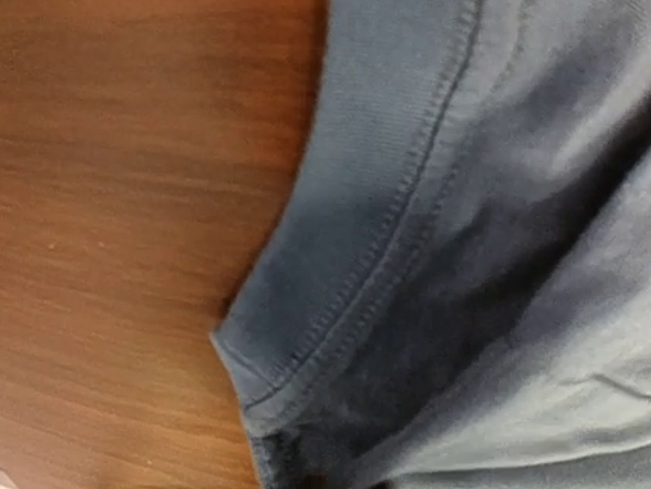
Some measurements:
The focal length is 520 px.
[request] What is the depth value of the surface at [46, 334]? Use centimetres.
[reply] 13.1 centimetres
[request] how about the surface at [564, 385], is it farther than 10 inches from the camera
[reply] no
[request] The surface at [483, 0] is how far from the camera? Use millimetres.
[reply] 63 millimetres
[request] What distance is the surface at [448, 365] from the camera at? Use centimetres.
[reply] 10.4 centimetres
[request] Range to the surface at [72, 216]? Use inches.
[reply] 4.0 inches
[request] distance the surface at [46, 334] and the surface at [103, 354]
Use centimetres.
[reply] 1.8 centimetres
